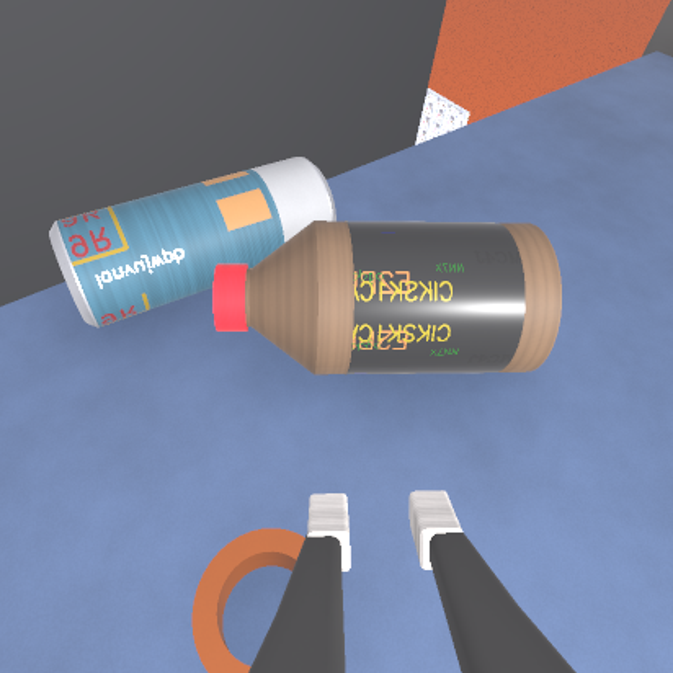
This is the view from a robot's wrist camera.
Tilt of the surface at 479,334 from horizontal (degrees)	67
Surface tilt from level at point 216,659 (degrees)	0
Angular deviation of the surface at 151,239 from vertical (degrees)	54
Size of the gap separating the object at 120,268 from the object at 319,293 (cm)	1.1
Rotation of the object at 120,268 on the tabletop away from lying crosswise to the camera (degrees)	31
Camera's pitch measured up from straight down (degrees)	37
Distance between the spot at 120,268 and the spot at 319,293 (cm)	9.3
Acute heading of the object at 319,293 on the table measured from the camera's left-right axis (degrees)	4
